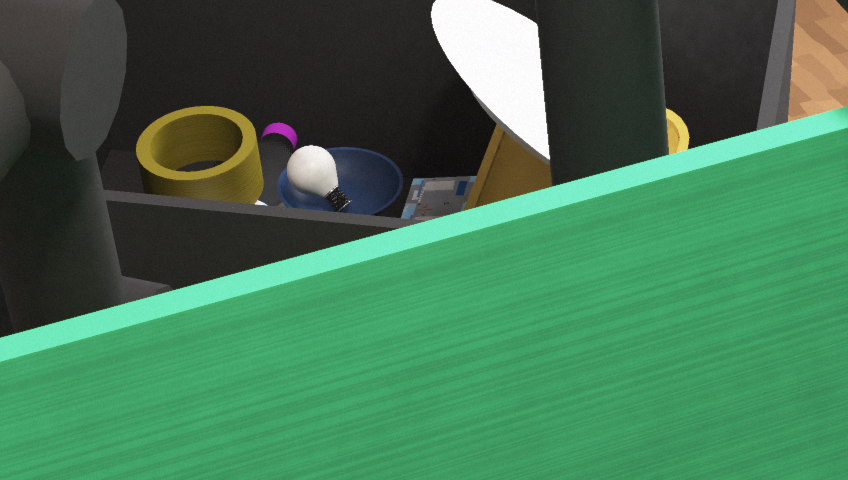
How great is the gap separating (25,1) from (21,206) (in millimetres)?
152

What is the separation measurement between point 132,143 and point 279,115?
139 millimetres

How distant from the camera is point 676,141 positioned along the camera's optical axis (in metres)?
2.67

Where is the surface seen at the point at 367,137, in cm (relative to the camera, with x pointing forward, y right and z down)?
(283.3, -4.9, -8.8)

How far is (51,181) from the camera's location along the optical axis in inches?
84.90

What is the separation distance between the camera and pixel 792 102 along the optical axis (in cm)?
440.2

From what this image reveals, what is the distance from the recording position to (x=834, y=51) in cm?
450.8

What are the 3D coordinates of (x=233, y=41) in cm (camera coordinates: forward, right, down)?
(280.1, -16.2, -16.9)

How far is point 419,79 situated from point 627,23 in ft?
2.32

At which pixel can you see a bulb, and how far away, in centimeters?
(316, 175), 258.2 centimeters

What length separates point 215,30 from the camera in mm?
2798

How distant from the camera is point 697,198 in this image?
6.253 feet

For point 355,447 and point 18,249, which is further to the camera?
point 18,249

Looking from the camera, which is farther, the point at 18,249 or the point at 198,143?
the point at 198,143

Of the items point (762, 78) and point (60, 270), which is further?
point (762, 78)

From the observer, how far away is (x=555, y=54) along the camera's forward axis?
6.947 feet

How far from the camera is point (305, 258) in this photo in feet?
5.98

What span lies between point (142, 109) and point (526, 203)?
1.04m
